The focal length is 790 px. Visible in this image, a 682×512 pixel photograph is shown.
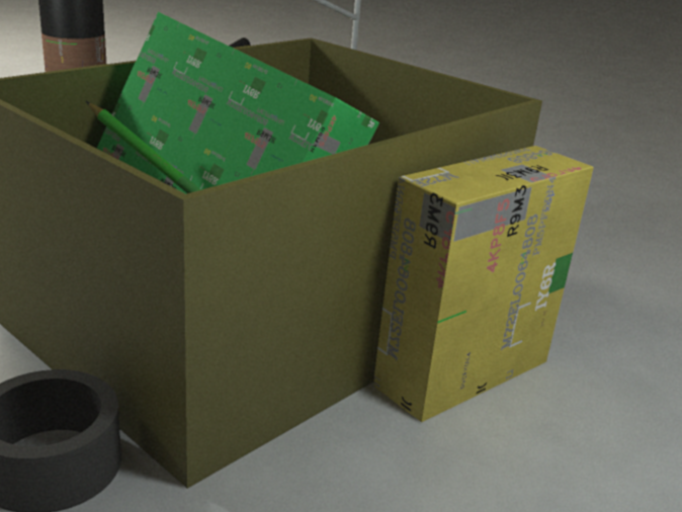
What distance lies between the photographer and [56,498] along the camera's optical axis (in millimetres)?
516

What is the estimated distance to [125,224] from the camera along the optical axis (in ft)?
1.663

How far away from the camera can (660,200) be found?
114.7 cm

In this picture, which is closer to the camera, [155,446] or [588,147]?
[155,446]

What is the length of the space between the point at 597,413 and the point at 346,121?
1.075 ft

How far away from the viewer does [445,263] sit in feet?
1.890

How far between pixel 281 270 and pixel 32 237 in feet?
0.707

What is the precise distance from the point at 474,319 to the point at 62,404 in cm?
32.4

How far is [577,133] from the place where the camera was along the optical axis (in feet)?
4.675

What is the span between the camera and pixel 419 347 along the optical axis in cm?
62.0

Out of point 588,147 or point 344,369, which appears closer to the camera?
point 344,369

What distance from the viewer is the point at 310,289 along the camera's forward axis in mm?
572

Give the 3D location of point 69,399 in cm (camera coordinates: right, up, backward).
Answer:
(-20.3, -10.7, -58.2)

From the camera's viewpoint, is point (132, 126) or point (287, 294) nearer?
point (287, 294)

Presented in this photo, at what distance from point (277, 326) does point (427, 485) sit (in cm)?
16.1

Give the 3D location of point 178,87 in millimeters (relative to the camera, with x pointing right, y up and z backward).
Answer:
(-136, 141, -659)

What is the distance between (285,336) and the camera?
570 mm
